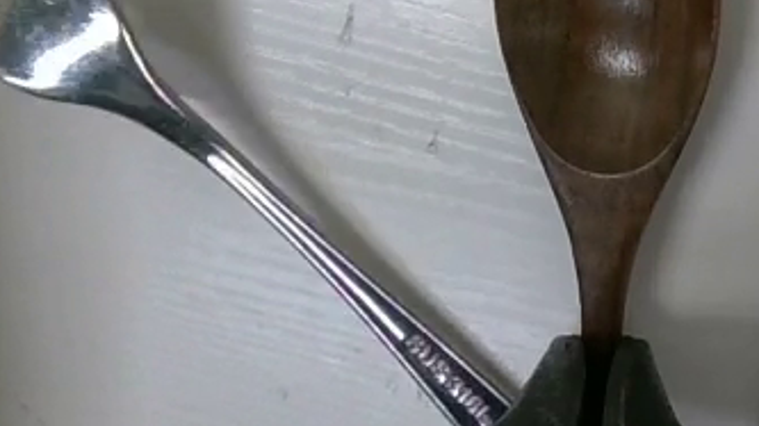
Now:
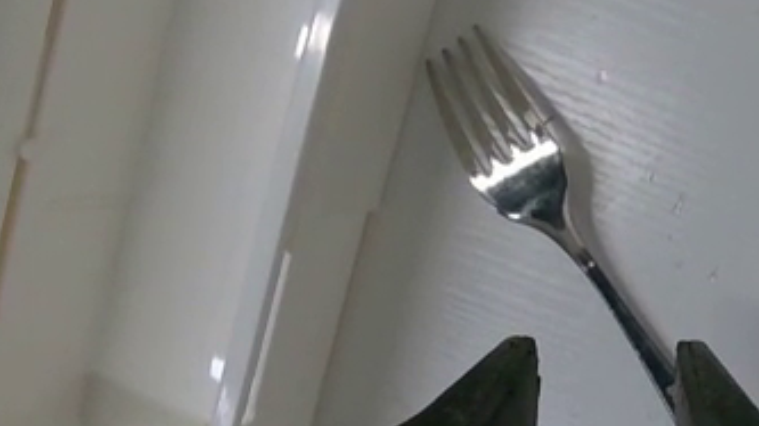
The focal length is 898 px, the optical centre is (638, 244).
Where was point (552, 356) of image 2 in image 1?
[224, 310]
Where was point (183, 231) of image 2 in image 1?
out of view
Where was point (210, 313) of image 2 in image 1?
out of view
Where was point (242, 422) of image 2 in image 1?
out of view
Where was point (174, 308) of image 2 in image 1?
out of view
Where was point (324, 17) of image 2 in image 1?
out of view
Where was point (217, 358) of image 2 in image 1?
out of view
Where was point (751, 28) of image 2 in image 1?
out of view
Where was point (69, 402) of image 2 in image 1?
out of view
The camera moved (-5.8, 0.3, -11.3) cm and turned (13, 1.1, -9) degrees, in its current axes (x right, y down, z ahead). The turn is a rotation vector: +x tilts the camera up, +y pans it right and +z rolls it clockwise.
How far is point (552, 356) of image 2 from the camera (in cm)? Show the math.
Match in image 1: (224, 310)
Lens distortion: small
Without the rotation = (224, 310) rotated by (-13, -1.1, 9) degrees = (166, 451)
Parallax in x = 166 - 552 = -386 px
Pixels from centre = 166 - 638 = -472 px
Depth = (focal length * move right - pixels from centre * move ahead) / parallax = (898 * (-5.8) - (-472) * (-11.3)) / (-386) = (-5208.4 - 5333.6) / (-386) = -10542 / (-386) = 27.3 cm
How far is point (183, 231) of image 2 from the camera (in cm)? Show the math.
Match in image 1: out of view, so can't triangulate
Depth ~ 28.6 cm
